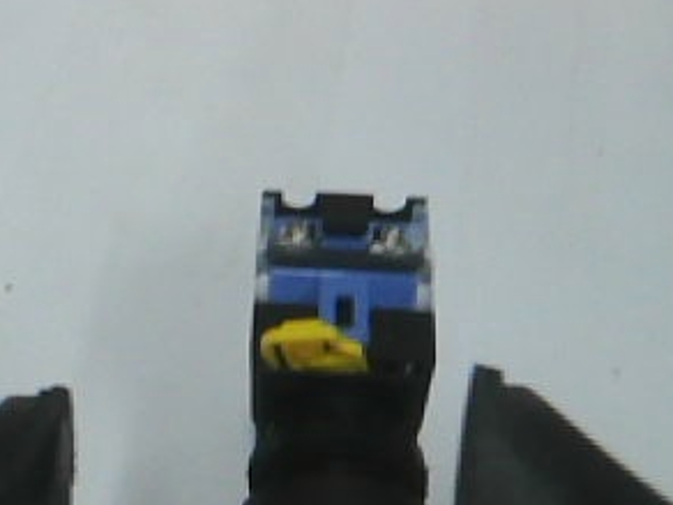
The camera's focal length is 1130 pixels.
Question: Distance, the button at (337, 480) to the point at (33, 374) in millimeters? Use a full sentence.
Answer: A straight line from the button at (337, 480) to the point at (33, 374) would be 79 mm long.

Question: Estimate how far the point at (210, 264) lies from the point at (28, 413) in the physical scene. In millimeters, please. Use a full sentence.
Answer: The straight-line distance between the point at (28, 413) and the point at (210, 264) is 120 mm.

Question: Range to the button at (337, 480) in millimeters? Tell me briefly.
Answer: The button at (337, 480) is at a depth of 162 mm.

